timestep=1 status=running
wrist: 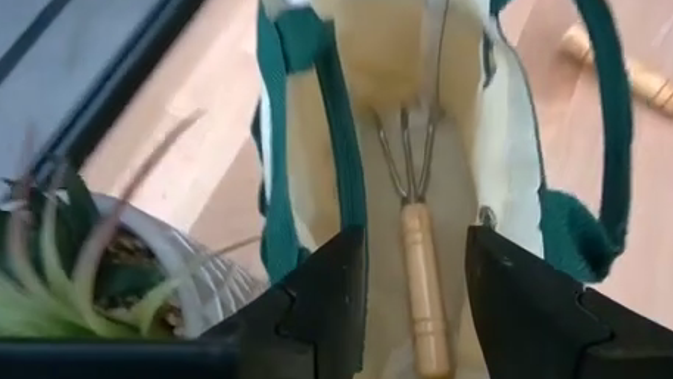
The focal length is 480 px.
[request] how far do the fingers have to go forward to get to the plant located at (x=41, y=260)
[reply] 2.2 cm
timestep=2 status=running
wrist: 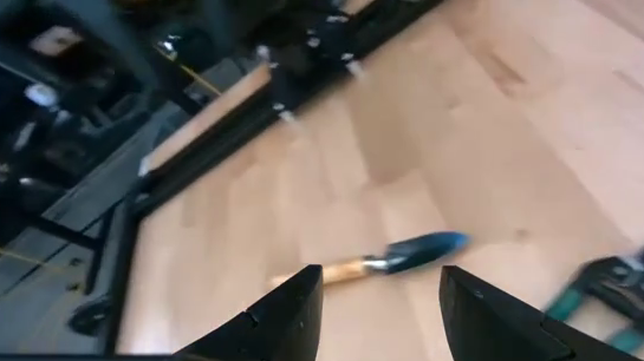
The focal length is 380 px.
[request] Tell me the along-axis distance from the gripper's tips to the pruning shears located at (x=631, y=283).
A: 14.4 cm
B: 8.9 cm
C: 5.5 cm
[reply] B
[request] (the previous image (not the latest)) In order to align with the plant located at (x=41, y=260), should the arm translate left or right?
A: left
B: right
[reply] A
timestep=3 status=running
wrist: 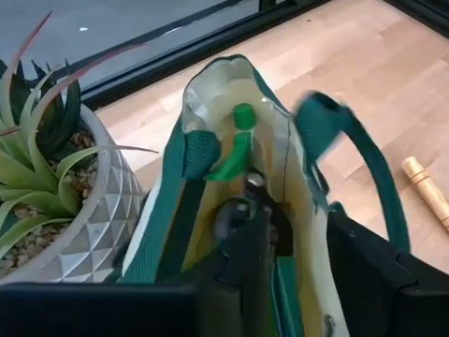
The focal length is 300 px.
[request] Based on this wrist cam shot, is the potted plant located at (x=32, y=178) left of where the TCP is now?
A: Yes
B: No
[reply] A
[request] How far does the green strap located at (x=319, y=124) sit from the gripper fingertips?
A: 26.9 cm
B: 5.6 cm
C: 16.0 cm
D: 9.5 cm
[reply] B
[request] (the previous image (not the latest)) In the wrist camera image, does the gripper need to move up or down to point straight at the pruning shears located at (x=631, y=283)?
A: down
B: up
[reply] A
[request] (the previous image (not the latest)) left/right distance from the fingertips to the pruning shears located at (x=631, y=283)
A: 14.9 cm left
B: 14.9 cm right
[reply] B
